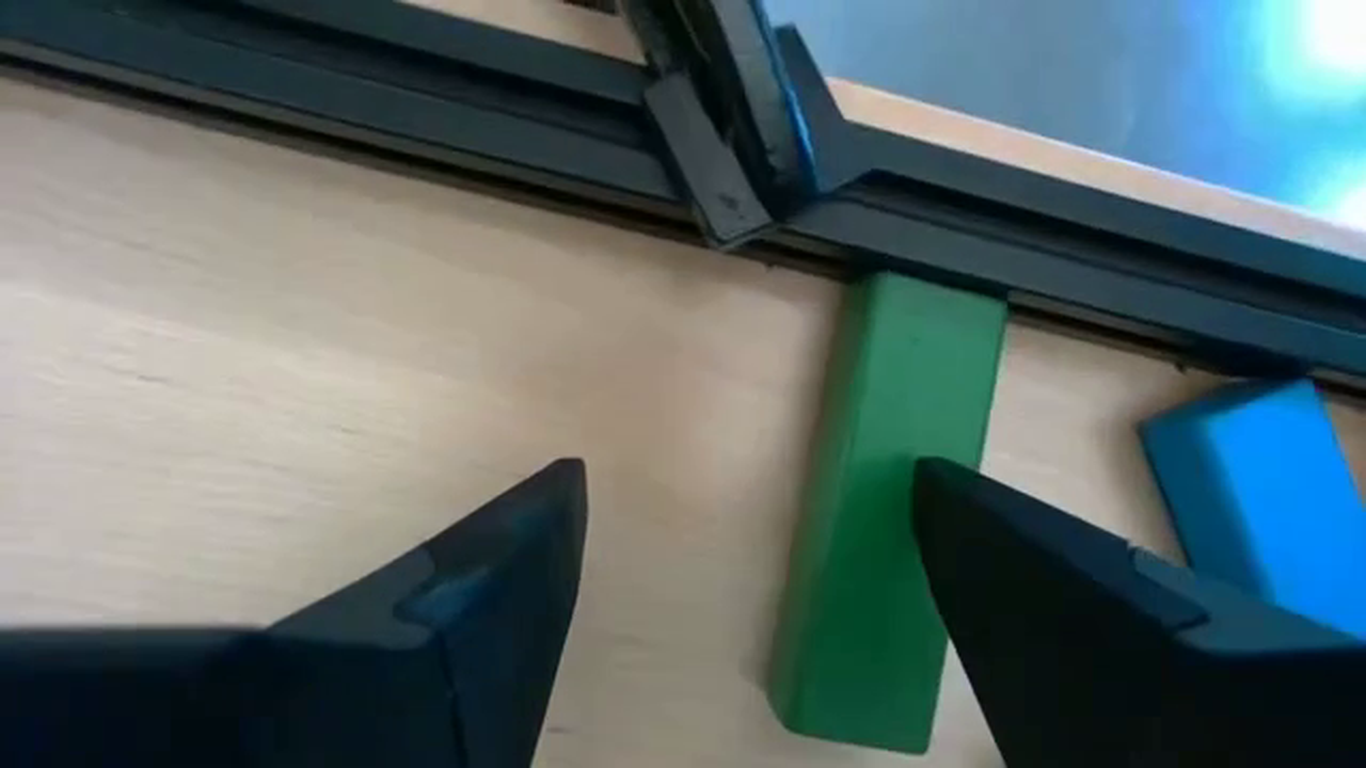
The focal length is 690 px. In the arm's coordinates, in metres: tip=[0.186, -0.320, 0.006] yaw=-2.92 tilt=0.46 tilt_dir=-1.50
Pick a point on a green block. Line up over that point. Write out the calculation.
Green block: pixel (880, 506)
Where the gripper would land: (735, 491)
Gap right in the picture ≈ 0.021 m
Gap up in the picture ≈ -0.002 m
Picture right, in the arm's axes = (cos(yaw), sin(yaw)) = (cos(-2.92), sin(-2.92)) = (-0.976, -0.220)
Picture up, in the arm's axes = (-sin(yaw), cos(yaw)) = (0.220, -0.976)
Move = gap right × picture right + gap up × picture up = 0.021 × (-0.976, -0.220) + (-0.002) × (0.220, -0.976) = (-0.021, -0.003) m
Target = tip + move = (0.186, -0.320) + (-0.021, -0.003) = (0.165, -0.323) m
Distance to move = √((-0.021)² + (-0.003)²) = 0.021 m
Already lined up (within 0.02 m)? 0.021 ≥ 0.02, so no
